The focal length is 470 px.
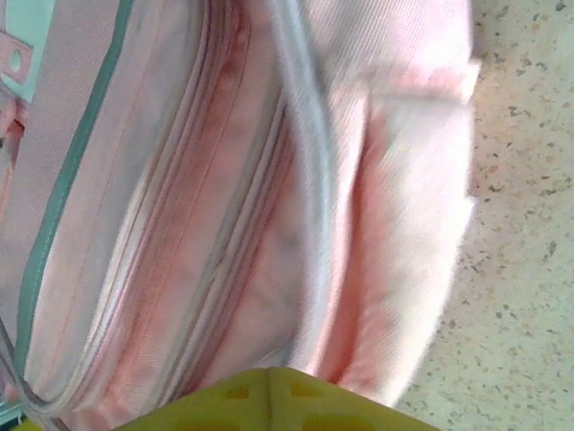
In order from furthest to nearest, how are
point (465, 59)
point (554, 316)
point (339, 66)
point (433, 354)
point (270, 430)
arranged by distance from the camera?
1. point (433, 354)
2. point (554, 316)
3. point (465, 59)
4. point (339, 66)
5. point (270, 430)

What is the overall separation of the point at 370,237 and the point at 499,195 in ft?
0.23

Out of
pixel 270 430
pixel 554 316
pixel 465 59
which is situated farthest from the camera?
pixel 554 316

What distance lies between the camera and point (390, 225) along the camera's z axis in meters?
0.13

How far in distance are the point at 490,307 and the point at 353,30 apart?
0.403 feet

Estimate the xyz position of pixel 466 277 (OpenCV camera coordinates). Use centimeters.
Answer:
(7.1, 2.5, 18.9)

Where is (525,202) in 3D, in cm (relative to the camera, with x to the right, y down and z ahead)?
(8.2, -0.4, 16.6)

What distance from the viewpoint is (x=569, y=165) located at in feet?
0.51

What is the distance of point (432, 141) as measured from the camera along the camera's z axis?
0.13m

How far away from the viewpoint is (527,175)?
164 millimetres

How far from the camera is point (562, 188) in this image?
0.516ft

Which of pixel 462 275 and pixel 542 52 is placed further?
pixel 462 275

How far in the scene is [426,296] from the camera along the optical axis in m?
0.14

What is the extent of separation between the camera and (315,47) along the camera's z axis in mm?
115

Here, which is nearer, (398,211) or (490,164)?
(398,211)

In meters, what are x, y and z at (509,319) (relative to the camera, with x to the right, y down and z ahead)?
(0.084, 0.039, 0.181)

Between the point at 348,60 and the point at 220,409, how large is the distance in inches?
3.39

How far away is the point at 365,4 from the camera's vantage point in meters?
0.12

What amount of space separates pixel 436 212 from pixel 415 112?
29mm

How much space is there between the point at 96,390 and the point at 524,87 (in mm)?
194

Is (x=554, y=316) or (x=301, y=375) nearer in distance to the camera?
(x=301, y=375)

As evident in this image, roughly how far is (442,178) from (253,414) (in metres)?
0.09

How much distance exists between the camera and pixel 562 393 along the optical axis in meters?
0.17
